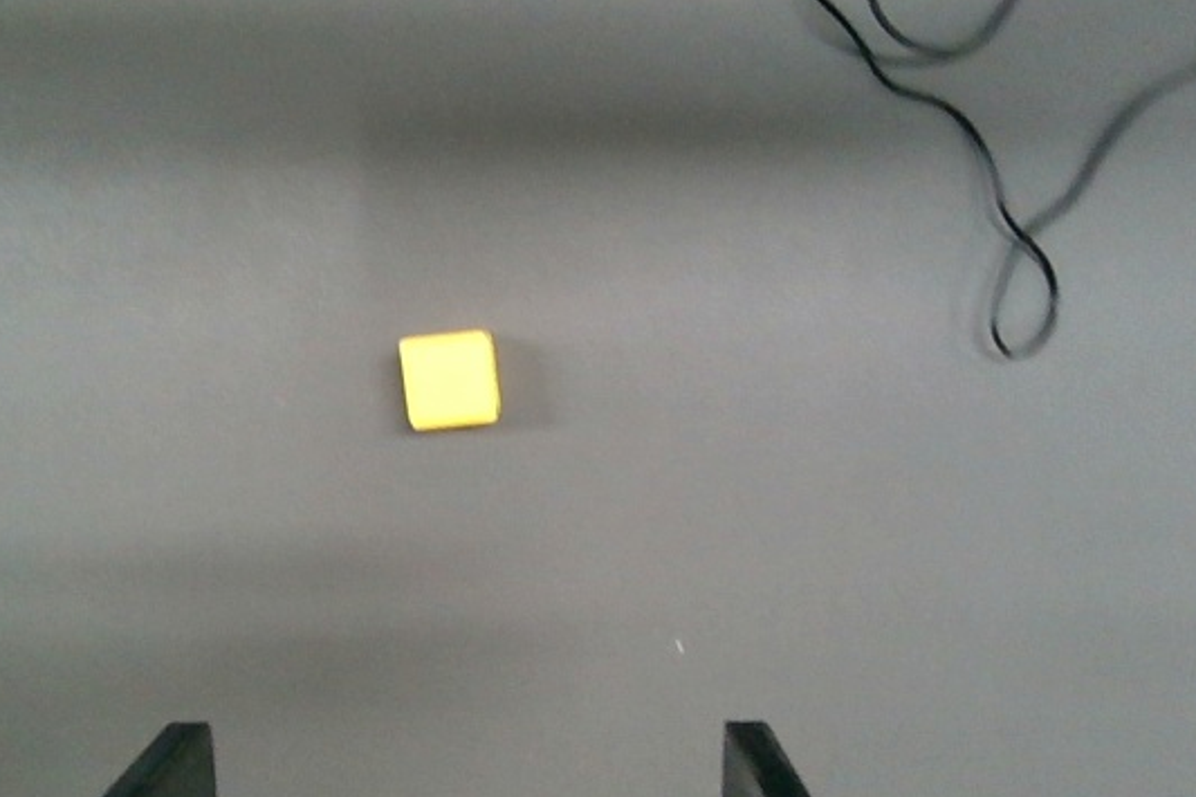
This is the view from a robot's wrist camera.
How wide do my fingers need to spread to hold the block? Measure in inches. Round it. 2 in.
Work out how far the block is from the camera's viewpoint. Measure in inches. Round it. 20 in.
